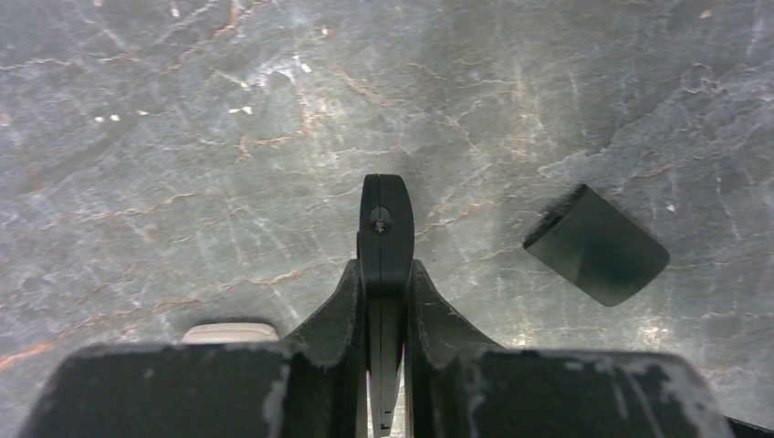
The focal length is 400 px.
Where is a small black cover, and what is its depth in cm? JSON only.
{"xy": [590, 244], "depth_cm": 17.6}
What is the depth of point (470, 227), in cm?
18.2
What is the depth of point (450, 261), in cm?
19.1
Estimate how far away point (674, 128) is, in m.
0.16
